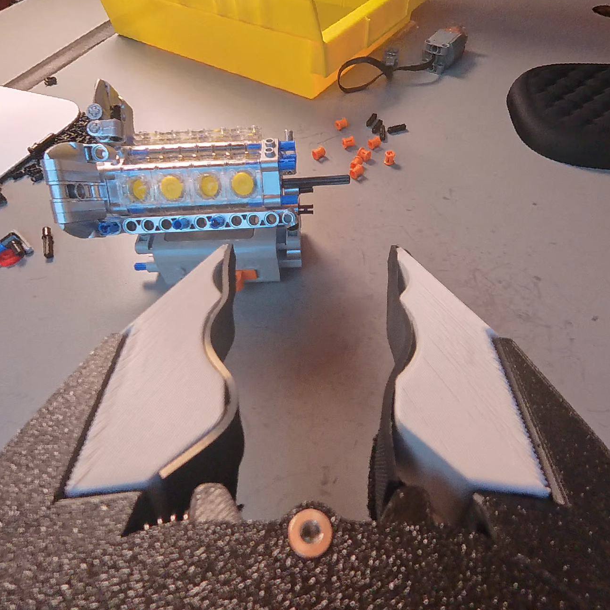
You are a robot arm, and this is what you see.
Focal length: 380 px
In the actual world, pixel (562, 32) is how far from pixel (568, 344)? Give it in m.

I'd say 0.392 m.

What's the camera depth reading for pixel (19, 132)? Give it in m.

Roughly 0.310 m from the viewpoint.

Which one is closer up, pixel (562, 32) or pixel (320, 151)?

It's pixel (320, 151).

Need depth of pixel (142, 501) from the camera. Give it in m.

Roughly 0.062 m.

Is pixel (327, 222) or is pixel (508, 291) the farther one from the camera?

Pixel (327, 222).

